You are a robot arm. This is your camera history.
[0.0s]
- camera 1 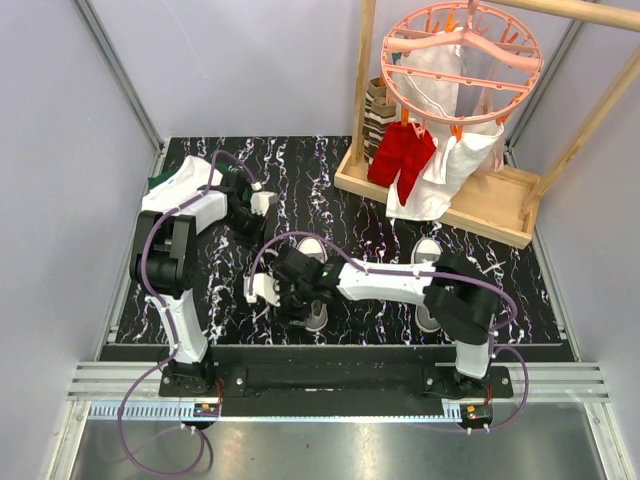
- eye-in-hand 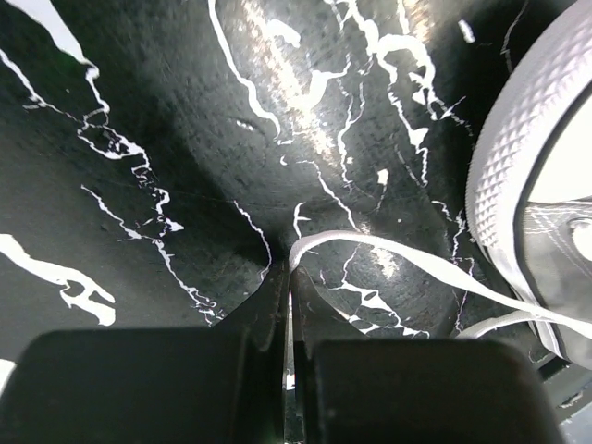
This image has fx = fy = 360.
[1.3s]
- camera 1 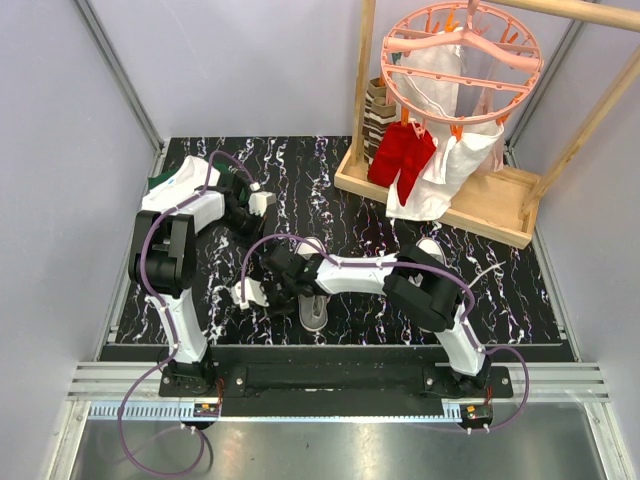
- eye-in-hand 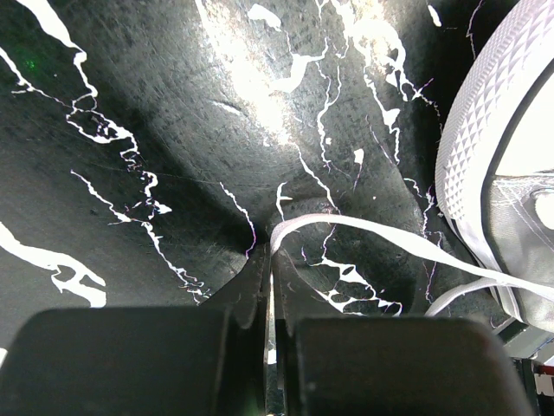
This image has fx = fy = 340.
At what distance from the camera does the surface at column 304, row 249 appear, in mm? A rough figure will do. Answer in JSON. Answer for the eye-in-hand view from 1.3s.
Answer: {"result_mm": 161}
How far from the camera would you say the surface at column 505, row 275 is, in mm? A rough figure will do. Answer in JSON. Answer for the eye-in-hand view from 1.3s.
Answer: {"result_mm": 202}
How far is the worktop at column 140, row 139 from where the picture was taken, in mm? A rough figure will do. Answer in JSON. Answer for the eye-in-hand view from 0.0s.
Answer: {"result_mm": 110}
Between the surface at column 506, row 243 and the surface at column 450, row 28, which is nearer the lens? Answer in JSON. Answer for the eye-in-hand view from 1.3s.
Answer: {"result": "surface at column 450, row 28"}
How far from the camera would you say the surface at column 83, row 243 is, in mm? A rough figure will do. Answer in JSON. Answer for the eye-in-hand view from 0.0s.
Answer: {"result_mm": 120}
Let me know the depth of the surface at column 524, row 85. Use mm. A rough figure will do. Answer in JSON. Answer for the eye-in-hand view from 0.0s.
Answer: {"result_mm": 119}
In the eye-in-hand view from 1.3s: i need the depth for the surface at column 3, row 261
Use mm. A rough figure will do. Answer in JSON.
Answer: {"result_mm": 111}
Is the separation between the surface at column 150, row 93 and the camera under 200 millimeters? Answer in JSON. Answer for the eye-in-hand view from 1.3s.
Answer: {"result": true}
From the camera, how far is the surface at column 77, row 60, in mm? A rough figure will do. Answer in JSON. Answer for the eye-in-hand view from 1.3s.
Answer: {"result_mm": 93}
